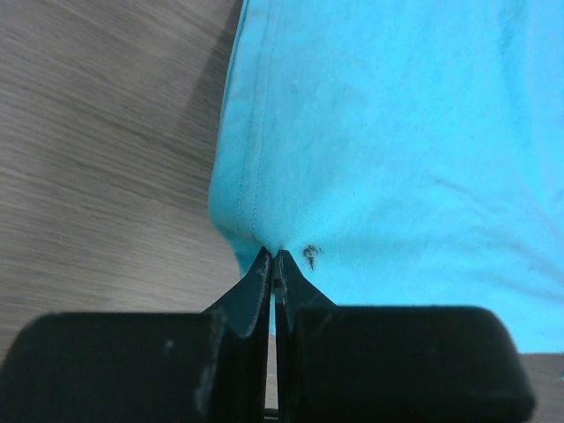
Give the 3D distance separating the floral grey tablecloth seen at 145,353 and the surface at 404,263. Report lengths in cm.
Floral grey tablecloth not visible.
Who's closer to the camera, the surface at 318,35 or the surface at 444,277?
surface at 318,35
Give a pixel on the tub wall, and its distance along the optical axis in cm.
Tub wall not visible.
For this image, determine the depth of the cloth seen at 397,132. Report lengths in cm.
23.2
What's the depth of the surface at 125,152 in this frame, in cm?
18.4
